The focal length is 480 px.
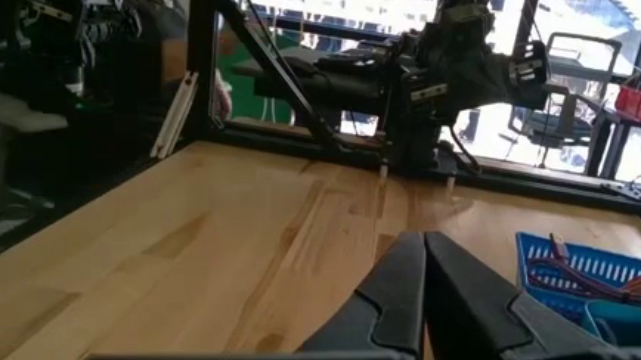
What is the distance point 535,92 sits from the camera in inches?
22.25

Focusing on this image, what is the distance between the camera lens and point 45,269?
1.400 feet

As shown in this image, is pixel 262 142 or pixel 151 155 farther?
pixel 262 142

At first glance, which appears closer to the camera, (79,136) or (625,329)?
(625,329)

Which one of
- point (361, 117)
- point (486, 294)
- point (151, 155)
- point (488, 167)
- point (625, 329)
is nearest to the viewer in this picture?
point (486, 294)

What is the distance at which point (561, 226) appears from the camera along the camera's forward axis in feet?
2.08

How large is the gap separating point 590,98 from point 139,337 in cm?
308.6

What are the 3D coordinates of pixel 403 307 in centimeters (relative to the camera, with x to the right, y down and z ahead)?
(1.2, 1.8, 6.9)

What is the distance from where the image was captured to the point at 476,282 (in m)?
0.08

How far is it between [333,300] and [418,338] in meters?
0.37

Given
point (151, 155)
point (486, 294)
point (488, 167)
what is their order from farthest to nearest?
point (488, 167)
point (151, 155)
point (486, 294)

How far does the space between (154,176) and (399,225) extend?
318mm

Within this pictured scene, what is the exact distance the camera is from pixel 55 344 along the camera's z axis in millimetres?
345

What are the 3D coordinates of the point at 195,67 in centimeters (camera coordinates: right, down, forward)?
(-18.8, -17.4, 76.4)

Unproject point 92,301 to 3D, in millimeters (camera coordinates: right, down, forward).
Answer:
(-171, 92, 391)

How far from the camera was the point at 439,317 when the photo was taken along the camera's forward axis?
0.09m

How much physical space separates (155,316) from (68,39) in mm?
611

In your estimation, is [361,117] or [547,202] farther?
[361,117]

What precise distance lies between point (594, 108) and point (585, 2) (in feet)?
3.80

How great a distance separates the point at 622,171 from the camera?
9.853ft

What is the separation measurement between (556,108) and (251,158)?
2638 millimetres

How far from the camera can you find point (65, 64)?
0.82 meters

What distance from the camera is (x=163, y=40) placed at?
1.11 meters
